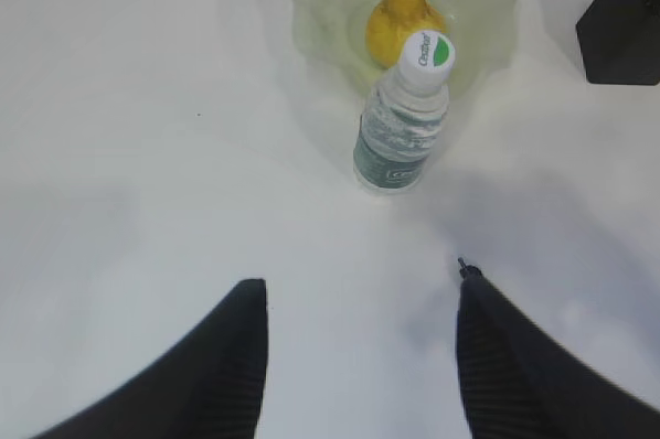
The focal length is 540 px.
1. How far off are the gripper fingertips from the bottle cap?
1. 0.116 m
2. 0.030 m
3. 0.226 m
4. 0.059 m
3
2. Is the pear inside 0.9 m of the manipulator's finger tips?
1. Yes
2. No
1
